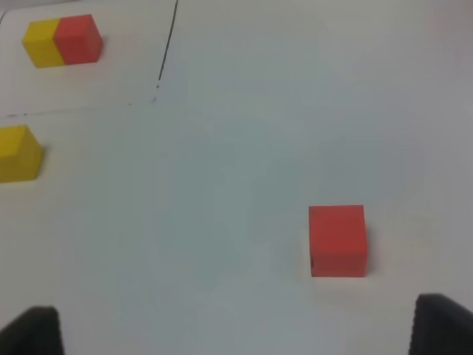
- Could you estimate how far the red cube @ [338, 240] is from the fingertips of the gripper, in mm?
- about 247mm
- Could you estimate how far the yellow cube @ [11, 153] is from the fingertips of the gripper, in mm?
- about 395mm
